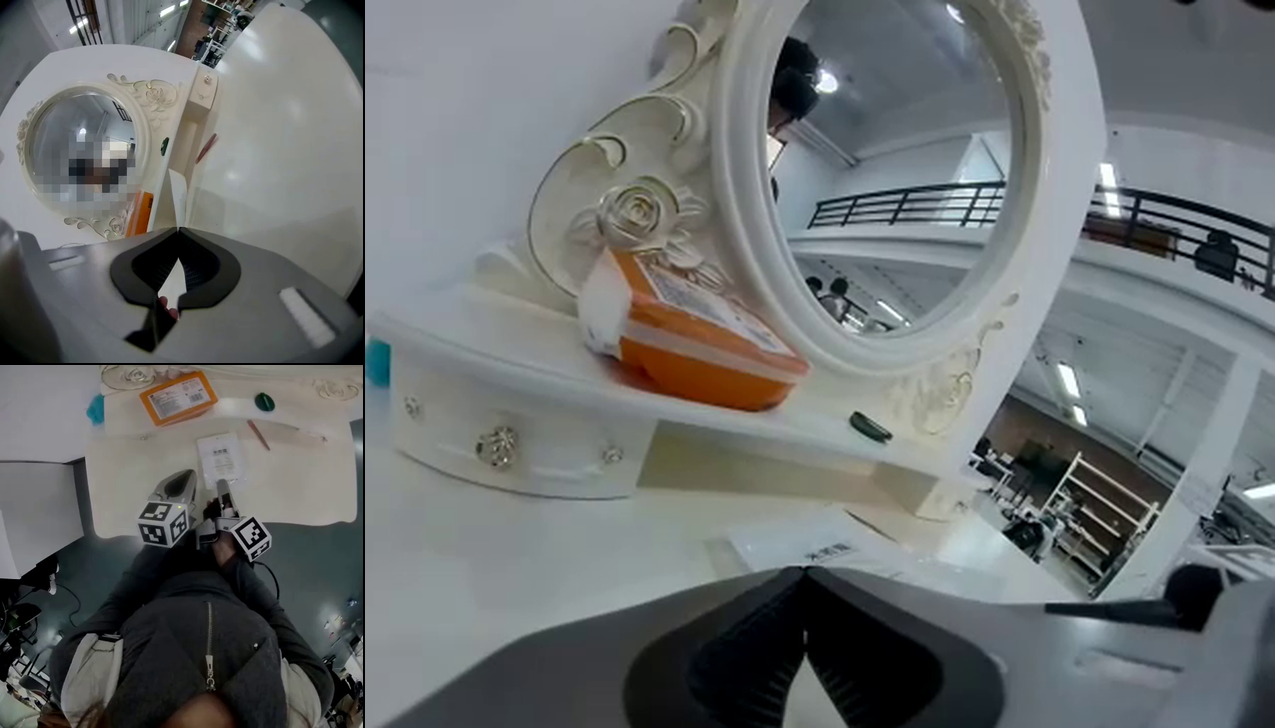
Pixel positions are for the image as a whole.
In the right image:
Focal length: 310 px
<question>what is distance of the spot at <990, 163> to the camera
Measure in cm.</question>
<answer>350.9 centimeters, roughly.</answer>
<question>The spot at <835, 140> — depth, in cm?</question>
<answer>Roughly 507.0 centimeters from the viewpoint.</answer>
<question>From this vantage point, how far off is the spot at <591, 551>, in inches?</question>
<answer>Somewhere near 5.3 inches.</answer>
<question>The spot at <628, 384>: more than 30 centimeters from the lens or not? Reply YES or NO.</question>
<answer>NO</answer>
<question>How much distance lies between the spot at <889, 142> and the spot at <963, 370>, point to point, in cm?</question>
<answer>roughly 549.6 centimeters</answer>
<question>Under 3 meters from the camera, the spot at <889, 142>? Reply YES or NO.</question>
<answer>NO</answer>
